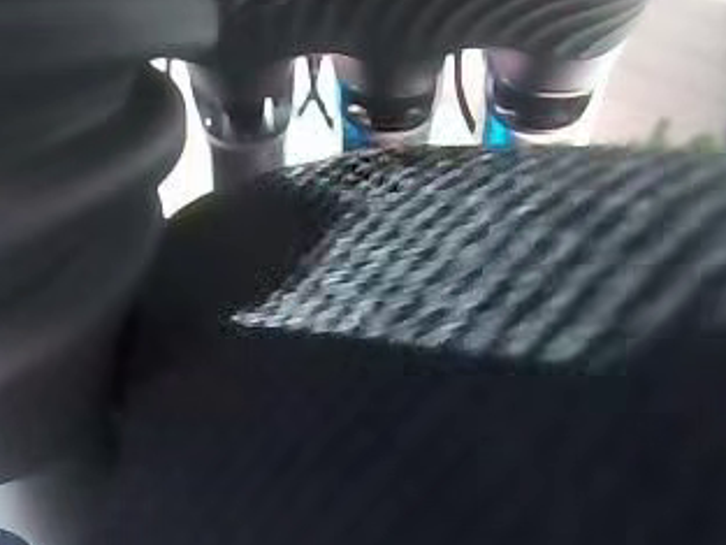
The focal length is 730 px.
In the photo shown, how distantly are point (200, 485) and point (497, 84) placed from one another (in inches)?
3.38

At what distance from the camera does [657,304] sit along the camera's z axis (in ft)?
0.180

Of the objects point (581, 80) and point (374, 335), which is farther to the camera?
point (581, 80)

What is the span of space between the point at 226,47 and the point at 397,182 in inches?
1.61

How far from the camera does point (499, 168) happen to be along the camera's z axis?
0.253 ft

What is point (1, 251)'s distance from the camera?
5.6cm

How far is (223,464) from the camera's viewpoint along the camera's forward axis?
2.58 inches

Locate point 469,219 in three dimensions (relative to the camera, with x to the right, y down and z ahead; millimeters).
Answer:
(10, -5, 72)

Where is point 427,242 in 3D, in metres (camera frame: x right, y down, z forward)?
(0.006, -0.003, 0.072)

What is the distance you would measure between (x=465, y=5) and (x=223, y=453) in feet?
0.210

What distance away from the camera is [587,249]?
0.062m

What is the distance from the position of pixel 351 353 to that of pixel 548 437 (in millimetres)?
20

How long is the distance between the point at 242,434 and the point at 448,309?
0.072ft

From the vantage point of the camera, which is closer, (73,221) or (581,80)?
(73,221)

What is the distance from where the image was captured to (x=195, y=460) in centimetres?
6.8

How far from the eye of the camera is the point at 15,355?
0.062 metres

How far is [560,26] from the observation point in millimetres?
103

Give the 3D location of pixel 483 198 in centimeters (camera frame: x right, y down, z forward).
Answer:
(1.1, -0.7, 7.4)

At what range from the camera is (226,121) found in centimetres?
13.3
